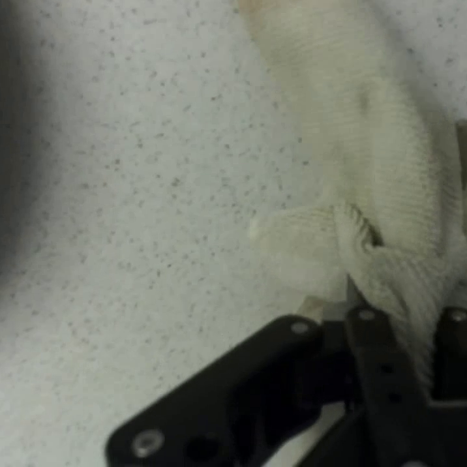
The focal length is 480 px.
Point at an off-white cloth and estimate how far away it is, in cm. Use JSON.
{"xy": [383, 231], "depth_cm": 15.5}
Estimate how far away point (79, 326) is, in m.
0.213
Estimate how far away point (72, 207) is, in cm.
19.8
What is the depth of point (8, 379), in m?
0.220
